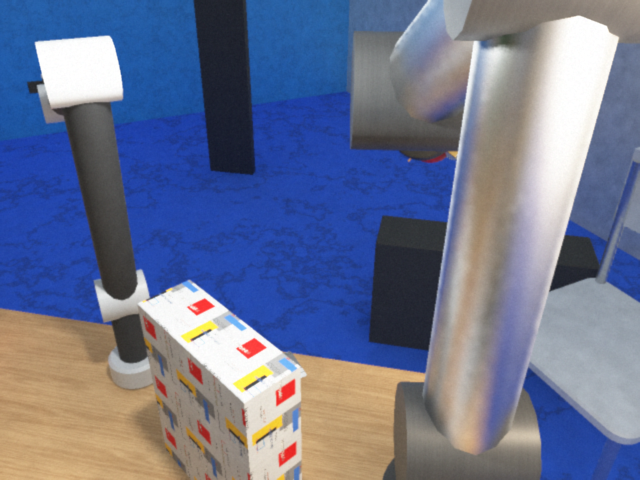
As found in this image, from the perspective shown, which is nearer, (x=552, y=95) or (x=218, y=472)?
(x=552, y=95)

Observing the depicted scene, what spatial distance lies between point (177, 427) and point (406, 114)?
0.397 m

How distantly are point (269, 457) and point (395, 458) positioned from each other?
141 mm

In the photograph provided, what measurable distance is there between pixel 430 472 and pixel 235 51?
2.701 m

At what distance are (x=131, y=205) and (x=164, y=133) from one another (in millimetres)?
1004

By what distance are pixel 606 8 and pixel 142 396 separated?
670mm

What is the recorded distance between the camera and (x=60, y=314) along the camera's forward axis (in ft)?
7.105

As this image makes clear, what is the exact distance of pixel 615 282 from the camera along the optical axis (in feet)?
7.789

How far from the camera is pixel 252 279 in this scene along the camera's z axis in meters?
2.370

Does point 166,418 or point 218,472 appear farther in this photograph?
point 166,418

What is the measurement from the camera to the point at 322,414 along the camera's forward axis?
0.722 m

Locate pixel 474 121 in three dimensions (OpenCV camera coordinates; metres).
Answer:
(0.098, -0.075, 0.363)

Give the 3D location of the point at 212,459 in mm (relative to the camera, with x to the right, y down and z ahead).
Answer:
(-105, 214, 559)

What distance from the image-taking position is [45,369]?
30.88 inches

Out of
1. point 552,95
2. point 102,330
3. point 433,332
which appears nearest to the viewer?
point 552,95

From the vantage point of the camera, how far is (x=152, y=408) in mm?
727

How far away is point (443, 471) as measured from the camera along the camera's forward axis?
494 millimetres

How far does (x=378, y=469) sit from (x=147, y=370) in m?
0.318

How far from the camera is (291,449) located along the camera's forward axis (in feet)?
1.739

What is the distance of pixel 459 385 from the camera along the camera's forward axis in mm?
460

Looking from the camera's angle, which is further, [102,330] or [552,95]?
[102,330]

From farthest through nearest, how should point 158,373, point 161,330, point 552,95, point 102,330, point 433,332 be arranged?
point 102,330
point 158,373
point 161,330
point 433,332
point 552,95

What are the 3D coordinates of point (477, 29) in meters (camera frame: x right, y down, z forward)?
(0.087, -0.116, 0.315)
